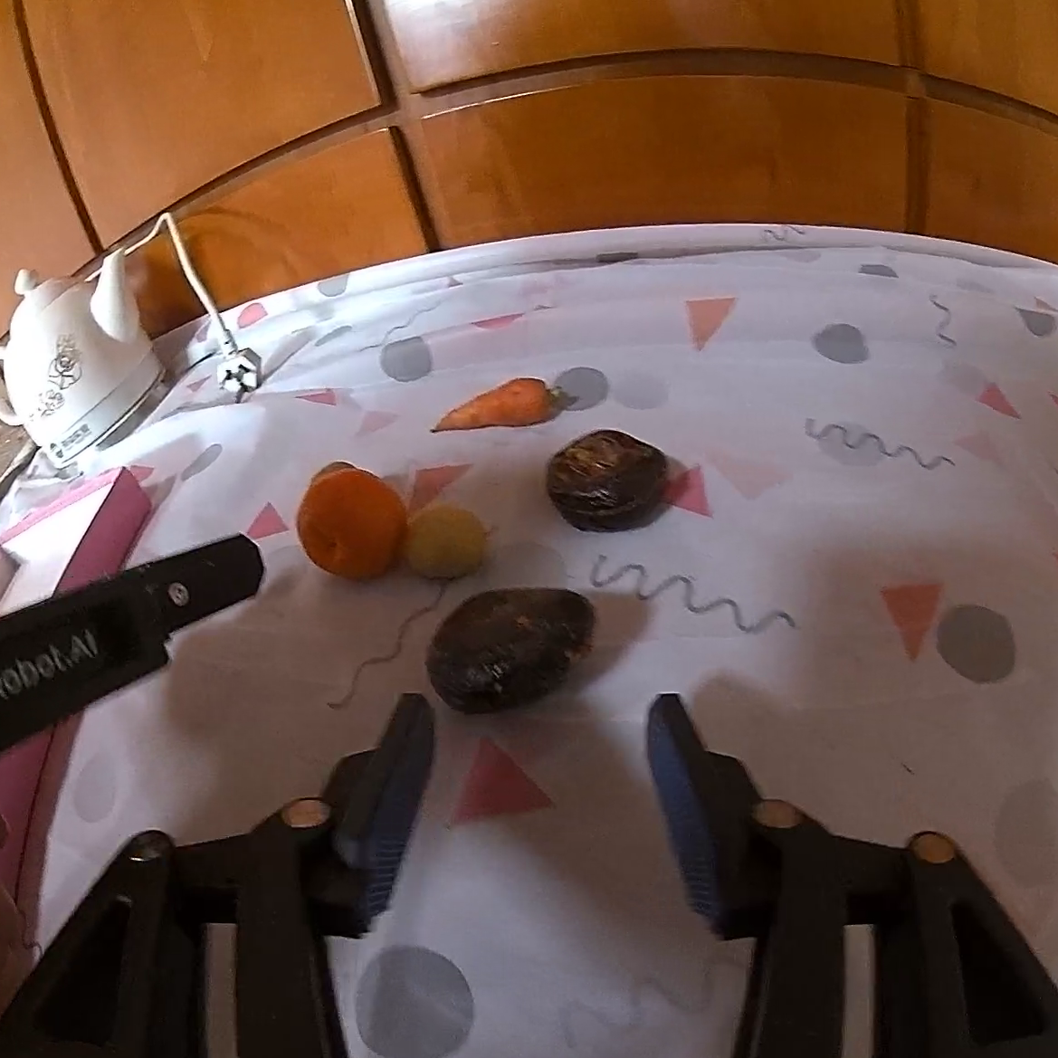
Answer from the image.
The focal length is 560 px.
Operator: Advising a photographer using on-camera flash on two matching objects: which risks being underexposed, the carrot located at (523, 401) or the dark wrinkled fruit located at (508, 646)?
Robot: The carrot
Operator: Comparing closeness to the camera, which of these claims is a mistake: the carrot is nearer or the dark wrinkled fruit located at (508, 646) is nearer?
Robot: The carrot is nearer
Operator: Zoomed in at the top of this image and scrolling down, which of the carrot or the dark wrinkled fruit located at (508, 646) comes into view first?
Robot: The carrot
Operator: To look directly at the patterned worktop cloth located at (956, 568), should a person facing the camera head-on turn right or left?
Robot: Left
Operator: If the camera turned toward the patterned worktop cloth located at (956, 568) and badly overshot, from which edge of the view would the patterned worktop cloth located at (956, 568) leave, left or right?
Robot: Left
